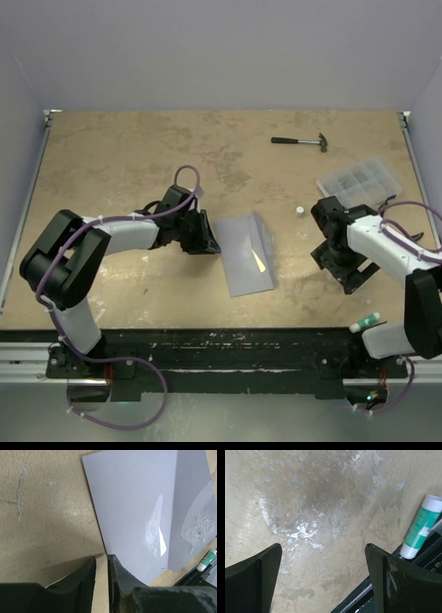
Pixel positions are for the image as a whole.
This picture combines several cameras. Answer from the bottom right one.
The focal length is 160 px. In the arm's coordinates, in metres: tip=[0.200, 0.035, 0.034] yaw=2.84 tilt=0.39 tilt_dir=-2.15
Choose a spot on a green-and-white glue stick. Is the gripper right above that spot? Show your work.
Green-and-white glue stick: pixel (422, 526)
Going straight down, the gripper lands at: (320, 540)
Error right in the picture ≈ 0.114 m
Error up in the picture ≈ 0.017 m
Picture right, in the arm's axes = (cos(yaw), sin(yaw)) = (cos(2.84), sin(2.84)) = (-0.955, 0.297)
Picture up, in the arm's axes = (-sin(yaw), cos(yaw)) = (-0.297, -0.955)
Move = error right × picture right + error up × picture up = 0.114 × (-0.955, 0.297) + 0.017 × (-0.297, -0.955) = (-0.114, 0.018) m
Goal = tip + move = (0.200, 0.035) + (-0.114, 0.018) = (0.086, 0.053) m
Length of the move = √((-0.114)² + 0.018²) = 0.115 m
Lined up (within 0.02 m)? 0.115 ≥ 0.02, so no
